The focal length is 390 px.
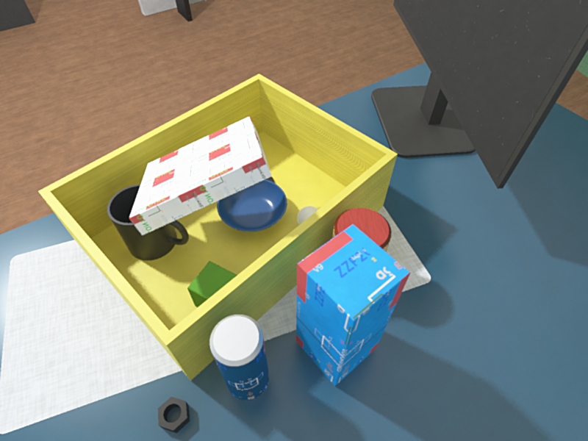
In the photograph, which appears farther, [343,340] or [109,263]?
[109,263]

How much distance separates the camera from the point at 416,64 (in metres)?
2.62

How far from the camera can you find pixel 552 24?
1.401 ft

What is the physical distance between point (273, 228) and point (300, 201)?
0.238 feet

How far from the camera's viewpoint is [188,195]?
0.45m

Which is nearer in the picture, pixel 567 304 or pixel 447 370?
pixel 447 370

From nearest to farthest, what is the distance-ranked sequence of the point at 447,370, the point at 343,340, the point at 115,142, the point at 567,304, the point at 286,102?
the point at 343,340 → the point at 447,370 → the point at 567,304 → the point at 286,102 → the point at 115,142

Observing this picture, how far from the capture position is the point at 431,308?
554 millimetres

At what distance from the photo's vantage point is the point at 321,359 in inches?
18.64

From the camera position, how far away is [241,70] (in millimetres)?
2572

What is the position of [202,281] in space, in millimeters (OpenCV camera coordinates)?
(-120, 80, 514)

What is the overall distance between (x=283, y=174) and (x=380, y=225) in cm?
26.0

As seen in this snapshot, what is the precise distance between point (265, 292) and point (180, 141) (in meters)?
0.30

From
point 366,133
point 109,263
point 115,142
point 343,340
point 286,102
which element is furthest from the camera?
point 115,142

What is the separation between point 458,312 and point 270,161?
407mm

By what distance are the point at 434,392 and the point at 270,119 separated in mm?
525

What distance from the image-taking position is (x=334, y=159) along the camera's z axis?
2.202ft

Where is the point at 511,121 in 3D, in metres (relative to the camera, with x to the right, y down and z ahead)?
(0.282, -0.128, 0.509)

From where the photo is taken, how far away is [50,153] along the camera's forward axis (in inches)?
81.47

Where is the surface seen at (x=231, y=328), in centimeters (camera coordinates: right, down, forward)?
(-6.2, 10.8, 39.4)

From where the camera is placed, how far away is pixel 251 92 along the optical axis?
70.1cm

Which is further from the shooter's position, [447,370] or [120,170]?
[120,170]

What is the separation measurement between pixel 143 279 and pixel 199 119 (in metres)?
0.27
